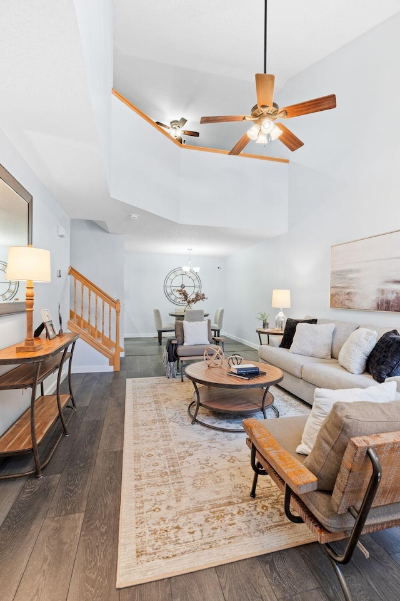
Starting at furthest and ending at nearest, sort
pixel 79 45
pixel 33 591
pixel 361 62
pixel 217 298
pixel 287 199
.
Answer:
1. pixel 217 298
2. pixel 287 199
3. pixel 361 62
4. pixel 79 45
5. pixel 33 591

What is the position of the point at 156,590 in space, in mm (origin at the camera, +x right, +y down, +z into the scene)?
(-188, 1254, 1215)

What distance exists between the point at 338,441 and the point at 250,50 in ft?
19.5

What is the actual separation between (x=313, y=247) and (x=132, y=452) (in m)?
4.06

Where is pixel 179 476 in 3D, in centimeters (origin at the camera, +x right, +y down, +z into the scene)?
(-14, 124, 197)

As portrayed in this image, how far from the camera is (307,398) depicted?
3219mm

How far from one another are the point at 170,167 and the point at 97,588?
188 inches

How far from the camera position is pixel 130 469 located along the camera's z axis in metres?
2.05

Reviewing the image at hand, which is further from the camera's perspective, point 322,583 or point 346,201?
point 346,201

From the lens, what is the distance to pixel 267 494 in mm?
1796

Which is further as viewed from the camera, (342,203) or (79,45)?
(342,203)

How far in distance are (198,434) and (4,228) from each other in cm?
237

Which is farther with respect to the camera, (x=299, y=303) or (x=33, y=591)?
(x=299, y=303)

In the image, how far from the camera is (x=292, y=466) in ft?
3.98

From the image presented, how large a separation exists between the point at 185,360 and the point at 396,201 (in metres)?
3.68

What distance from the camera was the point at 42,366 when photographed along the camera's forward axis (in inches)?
91.5

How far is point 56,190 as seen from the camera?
11.5 ft

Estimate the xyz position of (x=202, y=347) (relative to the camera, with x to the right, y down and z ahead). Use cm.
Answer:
(4, 75, 451)

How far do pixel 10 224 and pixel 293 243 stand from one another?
4.47 metres

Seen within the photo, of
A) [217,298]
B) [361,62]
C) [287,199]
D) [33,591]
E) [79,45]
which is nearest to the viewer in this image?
[33,591]

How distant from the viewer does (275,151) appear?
6.04 meters

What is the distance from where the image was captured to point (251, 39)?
14.6ft

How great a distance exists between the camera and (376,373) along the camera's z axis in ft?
8.64
